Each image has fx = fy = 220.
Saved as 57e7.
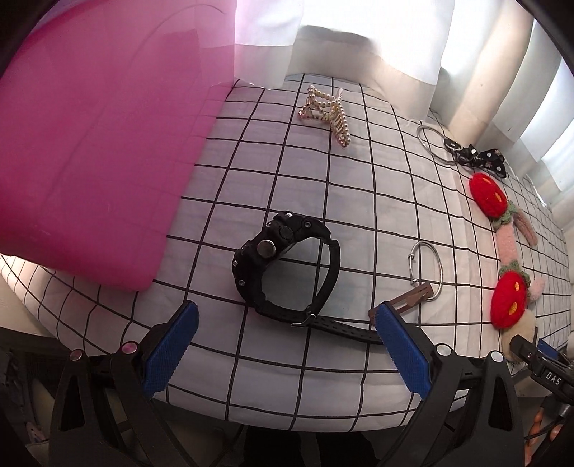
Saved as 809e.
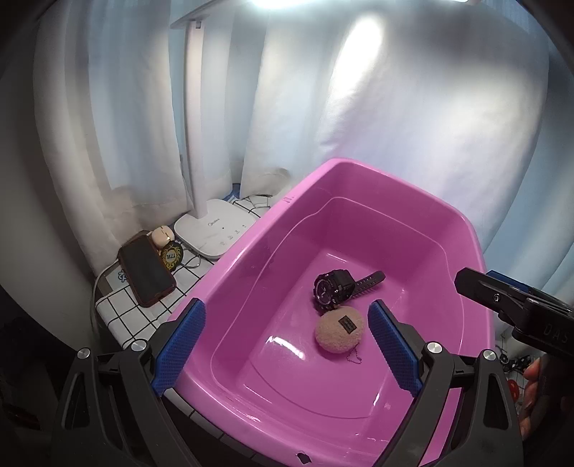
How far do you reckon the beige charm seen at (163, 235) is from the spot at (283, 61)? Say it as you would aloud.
Three hundred eighty-seven millimetres
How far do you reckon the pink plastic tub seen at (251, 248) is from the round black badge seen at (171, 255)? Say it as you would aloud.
Two hundred seventy millimetres
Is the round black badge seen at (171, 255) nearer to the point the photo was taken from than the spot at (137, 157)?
No
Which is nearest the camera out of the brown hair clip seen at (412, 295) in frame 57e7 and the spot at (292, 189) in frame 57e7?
The brown hair clip seen at (412, 295) in frame 57e7
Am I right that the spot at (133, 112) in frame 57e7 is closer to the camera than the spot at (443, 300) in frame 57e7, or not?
Yes
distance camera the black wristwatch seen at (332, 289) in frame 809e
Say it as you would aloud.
Two hundred ninety-four millimetres
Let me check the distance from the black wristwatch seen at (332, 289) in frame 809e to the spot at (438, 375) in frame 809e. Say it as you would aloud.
Two hundred forty-four millimetres
